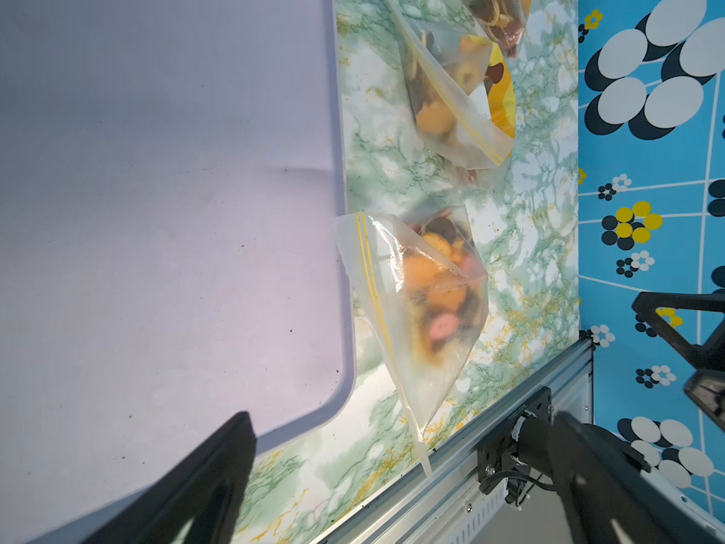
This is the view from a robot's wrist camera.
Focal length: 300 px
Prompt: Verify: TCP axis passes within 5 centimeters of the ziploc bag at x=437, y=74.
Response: no

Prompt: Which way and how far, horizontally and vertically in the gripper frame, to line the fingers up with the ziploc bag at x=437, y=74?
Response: 3.6 centimeters to the right, 10.0 centimeters up

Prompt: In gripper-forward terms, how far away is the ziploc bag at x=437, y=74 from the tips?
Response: 23.5 centimeters

